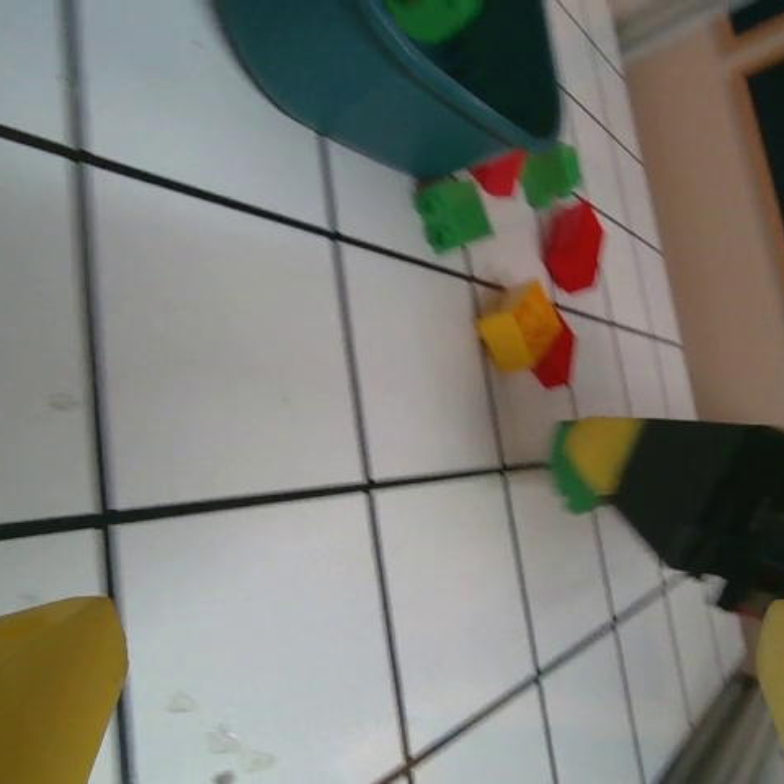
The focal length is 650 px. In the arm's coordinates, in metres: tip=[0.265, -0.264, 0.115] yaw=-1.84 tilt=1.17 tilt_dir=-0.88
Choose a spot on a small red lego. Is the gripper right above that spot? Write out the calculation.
Small red lego: at (570, 249)
Where the gripper would land: (84, 641)
Error right in the image ≈ 0.251 m
Error up in the image ≈ 0.244 m
Image right, in the arm's axes = (cos(yaw), sin(yaw)) = (cos(-1.84), sin(-1.84)) = (-0.266, -0.964)
Image up, in the arm's axes = (-sin(yaw), cos(yaw)) = (0.964, -0.266)
Move = error right × image right + error up × image up = 0.251 × (-0.266, -0.964) + 0.244 × (0.964, -0.266) = (0.168, -0.307) m
Target = tip + move = (0.265, -0.264) + (0.168, -0.307) = (0.433, -0.571) m
Distance to move = √(0.168² + (-0.307)²) = 0.350 m
Lined up (within 0.02 m)? 0.350 ≥ 0.02, so no
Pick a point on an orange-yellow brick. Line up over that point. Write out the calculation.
Orange-yellow brick: at (520, 330)
Where the gripper would land: (84, 641)
Error right in the image ≈ 0.170 m
Error up in the image ≈ 0.147 m
Image right, in the arm's axes = (cos(yaw), sin(yaw)) = (cos(-1.84), sin(-1.84)) = (-0.266, -0.964)
Image up, in the arm's axes = (-sin(yaw), cos(yaw)) = (0.964, -0.266)
Move = error right × image right + error up × image up = 0.170 × (-0.266, -0.964) + 0.147 × (0.964, -0.266) = (0.096, -0.203) m
Target = tip + move = (0.265, -0.264) + (0.096, -0.203) = (0.361, -0.467) m
Distance to move = √(0.096² + (-0.203)²) = 0.225 m
Lined up to begin with (within 0.02 m)? 0.225 ≥ 0.02, so no
